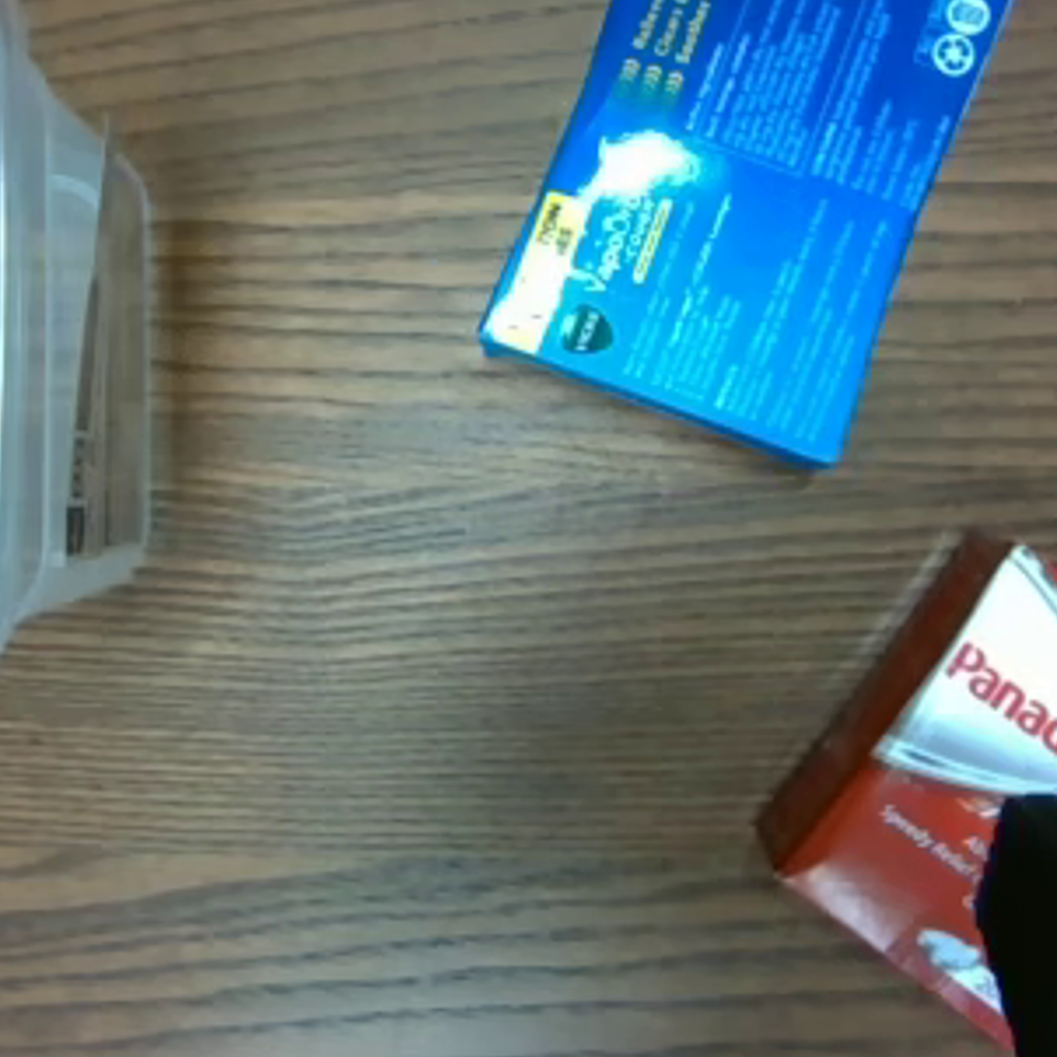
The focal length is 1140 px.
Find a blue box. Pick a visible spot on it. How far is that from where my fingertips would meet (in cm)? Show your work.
Where the fingertips would meet: pixel (424, 860), depth ≈ 9.5 cm
Blue box: pixel (792, 57), depth ≈ 24.5 cm
Forward = object depth − fingertip depth = 24.5 − 9.5 = 15.0 cm
Right of the fingertips ≈ 7.9 cm
Down from the fingertips ≈ -11.8 cm
Total distance = √(forward² + right² + down²) = √(15.0² + 7.9² + (-11.8)²) = 20.7 cm
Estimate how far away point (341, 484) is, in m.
0.284
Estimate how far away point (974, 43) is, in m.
0.242
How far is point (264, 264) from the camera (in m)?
0.289
